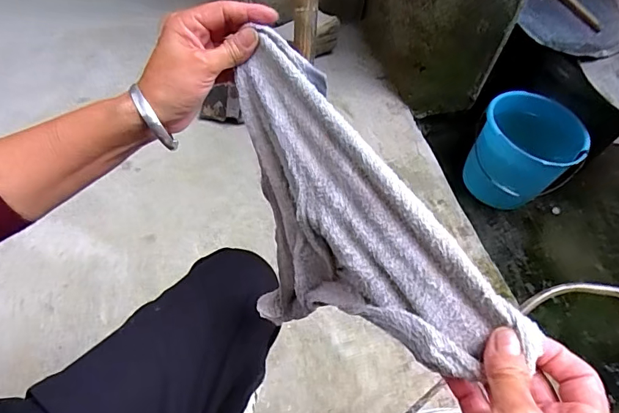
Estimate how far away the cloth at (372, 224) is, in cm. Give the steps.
Endpoints: (250, 24), (535, 360)
True size ≈ 35.6 cm
Apparent size = √((535 - 250)² + (360 - 24)²) = 441 px
Focal length ≈ 450 px
Depth = focal length · true size / apparent size = 450 · 35.6 / 441 = 36.3 cm
